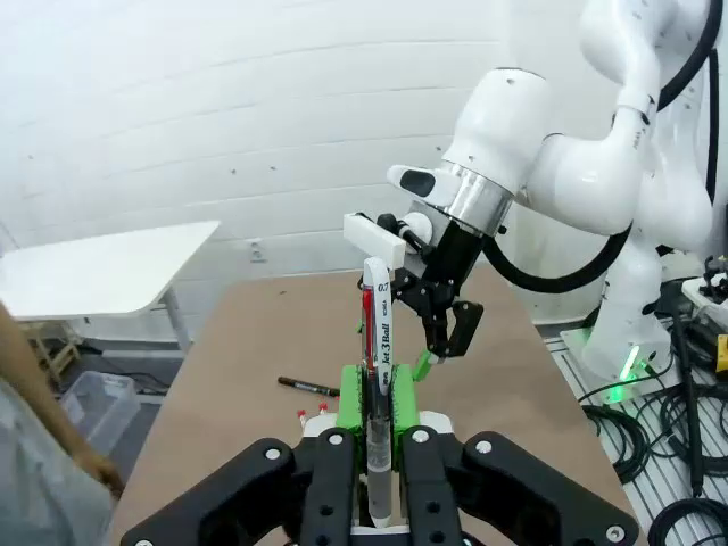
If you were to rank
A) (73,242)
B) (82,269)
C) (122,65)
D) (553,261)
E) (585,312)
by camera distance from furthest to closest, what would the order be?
(585,312), (553,261), (122,65), (73,242), (82,269)

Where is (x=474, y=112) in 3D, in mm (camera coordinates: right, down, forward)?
(111, -166, 379)

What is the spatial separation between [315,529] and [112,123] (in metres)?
1.976

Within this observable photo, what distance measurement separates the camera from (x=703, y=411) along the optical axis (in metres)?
0.567

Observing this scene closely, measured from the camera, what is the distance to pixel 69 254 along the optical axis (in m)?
1.160

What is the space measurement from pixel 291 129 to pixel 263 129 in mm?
119

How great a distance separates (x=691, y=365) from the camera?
0.642 m

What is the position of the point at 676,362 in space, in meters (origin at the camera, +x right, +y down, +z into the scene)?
(0.663, 0.177, 0.683)

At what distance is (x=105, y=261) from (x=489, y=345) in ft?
3.554

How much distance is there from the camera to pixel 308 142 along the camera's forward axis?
1620 millimetres

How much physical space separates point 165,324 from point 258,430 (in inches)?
67.90

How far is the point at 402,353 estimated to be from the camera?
62.0 cm

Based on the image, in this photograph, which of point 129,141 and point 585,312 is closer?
point 129,141

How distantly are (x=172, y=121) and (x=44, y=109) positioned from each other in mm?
748

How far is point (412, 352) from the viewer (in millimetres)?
622

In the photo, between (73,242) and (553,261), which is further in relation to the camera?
(553,261)

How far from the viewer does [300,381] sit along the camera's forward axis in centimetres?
56.1

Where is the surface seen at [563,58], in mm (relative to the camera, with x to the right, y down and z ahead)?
(842, -925, 1419)

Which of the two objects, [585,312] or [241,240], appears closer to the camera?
[241,240]

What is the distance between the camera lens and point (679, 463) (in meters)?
0.493

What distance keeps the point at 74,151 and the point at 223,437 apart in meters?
1.803

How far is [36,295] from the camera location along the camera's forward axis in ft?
2.963

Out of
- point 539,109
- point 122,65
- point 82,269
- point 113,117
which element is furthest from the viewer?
point 113,117
